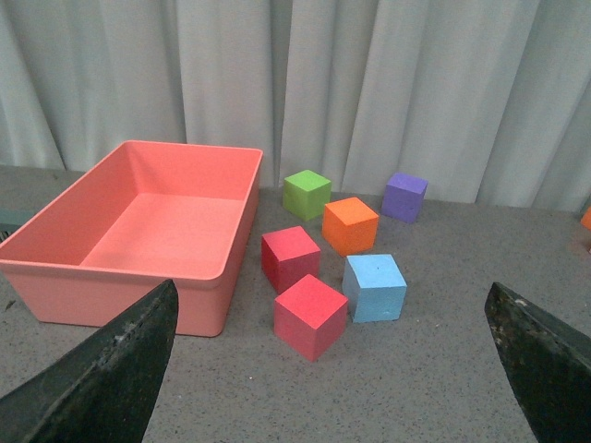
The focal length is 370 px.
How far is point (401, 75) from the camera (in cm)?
59.7
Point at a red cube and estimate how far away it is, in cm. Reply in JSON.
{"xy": [310, 309], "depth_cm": 39.6}
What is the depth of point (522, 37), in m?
0.56
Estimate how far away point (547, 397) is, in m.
0.08
